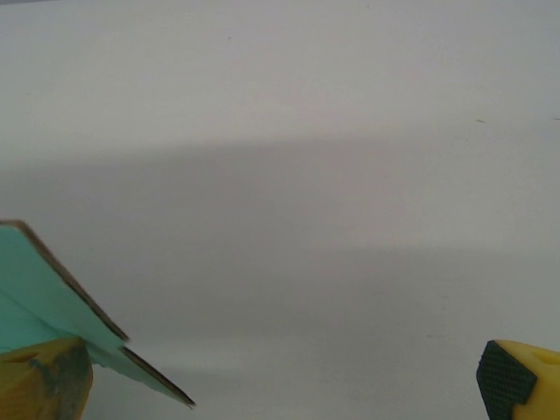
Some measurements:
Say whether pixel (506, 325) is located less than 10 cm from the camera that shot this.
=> no
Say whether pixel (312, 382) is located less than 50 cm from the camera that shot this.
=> yes
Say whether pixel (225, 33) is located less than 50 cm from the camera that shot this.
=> yes
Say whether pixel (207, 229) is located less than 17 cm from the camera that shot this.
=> no
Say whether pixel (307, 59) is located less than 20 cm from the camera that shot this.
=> no
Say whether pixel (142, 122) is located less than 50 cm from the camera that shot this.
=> yes
